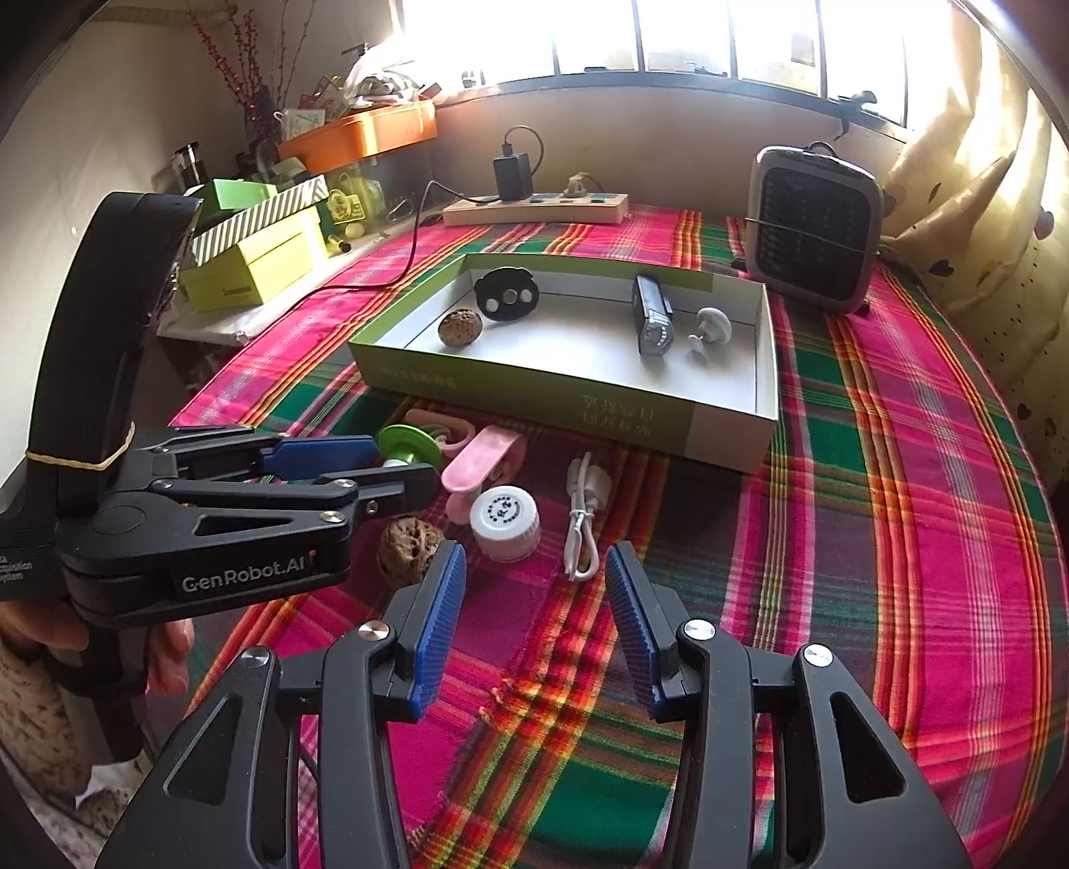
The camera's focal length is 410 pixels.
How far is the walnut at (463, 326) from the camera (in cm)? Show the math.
Real size ~ 3.1 cm
Edges: (439, 335), (482, 321)
Size in pixels = sqrt((482 - 439)**2 + (335 - 321)**2) = 45 px
Depth = focal length * real size / size in pixels = 410 * 3.1 / 45 = 28.2 cm
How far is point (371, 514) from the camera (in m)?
0.14
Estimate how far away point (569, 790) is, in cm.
10.1
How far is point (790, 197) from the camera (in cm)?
23.3
